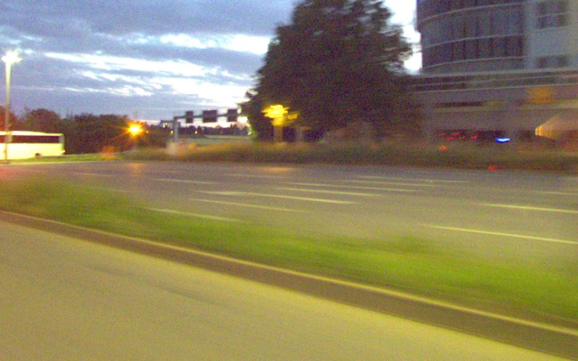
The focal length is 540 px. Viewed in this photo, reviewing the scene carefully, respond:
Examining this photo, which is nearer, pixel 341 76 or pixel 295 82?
pixel 341 76

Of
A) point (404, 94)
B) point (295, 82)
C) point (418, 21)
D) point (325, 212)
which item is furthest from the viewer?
point (418, 21)

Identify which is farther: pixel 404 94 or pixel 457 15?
pixel 457 15

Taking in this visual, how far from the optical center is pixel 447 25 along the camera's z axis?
40465mm

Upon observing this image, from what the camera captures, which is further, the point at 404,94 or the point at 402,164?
the point at 404,94

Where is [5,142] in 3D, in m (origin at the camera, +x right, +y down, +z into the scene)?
(-30.90, -4.04, 57.45)

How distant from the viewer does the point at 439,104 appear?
120 ft

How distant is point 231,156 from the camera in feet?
102

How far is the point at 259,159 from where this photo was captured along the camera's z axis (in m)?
29.5

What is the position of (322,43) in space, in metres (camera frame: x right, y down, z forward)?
(2.00, -7.82, 31.12)

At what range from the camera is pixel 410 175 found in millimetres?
19358

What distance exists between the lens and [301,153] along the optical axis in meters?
27.1

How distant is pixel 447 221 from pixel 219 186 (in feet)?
25.1

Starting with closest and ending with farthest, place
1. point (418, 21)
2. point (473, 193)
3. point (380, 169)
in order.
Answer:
1. point (473, 193)
2. point (380, 169)
3. point (418, 21)

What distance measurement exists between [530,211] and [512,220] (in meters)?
1.41

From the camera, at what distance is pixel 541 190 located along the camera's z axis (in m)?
14.1

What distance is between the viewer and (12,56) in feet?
185

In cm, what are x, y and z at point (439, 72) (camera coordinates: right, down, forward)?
(1015, -708, 3594)

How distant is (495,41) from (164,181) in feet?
97.8

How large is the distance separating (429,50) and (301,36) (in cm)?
1410

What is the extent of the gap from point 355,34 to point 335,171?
1530 cm

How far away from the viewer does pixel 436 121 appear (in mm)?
36485

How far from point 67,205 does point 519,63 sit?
121 feet
